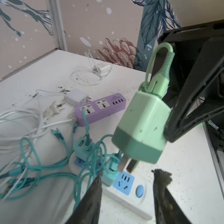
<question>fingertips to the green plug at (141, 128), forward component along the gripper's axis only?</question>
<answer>0.009 m</answer>
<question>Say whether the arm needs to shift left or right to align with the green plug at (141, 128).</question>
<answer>Right</answer>
